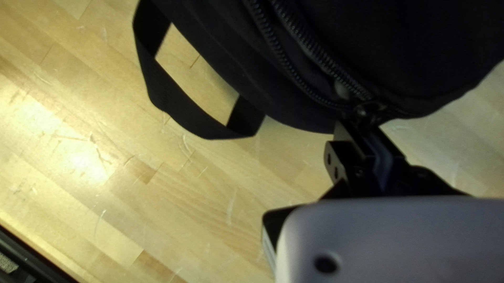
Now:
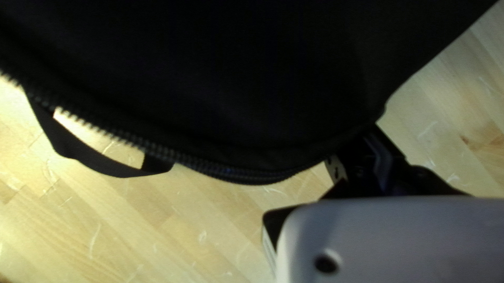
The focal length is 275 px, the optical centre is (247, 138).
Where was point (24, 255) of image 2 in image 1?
[168, 231]
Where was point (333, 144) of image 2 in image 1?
moved
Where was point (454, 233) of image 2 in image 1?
on the gripper
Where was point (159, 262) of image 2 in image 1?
hidden
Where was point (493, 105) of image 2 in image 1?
out of view
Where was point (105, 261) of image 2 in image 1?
[245, 225]
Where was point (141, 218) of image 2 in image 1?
[275, 177]
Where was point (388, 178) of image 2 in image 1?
on the gripper
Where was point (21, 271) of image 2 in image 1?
[166, 248]
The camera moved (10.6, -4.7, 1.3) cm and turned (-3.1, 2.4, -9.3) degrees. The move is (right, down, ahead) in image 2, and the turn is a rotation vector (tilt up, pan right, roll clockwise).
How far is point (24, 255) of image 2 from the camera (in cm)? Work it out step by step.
In image 1: (168, 231)
Lens distortion: small
Without the rotation = (168, 231) rotated by (3.1, -2.4, 9.3) degrees = (144, 201)
Parallax in x = 144 - 24 = 120 px
Pixels from centre = 144 - 247 = -103 px
Depth = (focal length · move right - pixels from centre · move ahead) / parallax = (275 · 10.6 - (-103) · 1.3) / 120 = (2915 - (-133.9)) / 120 = 3048.9 / 120 = 25.4 cm
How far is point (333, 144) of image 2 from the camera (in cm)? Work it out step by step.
In image 1: it moved, so can't triangulate
Depth ≈ 12.6 cm
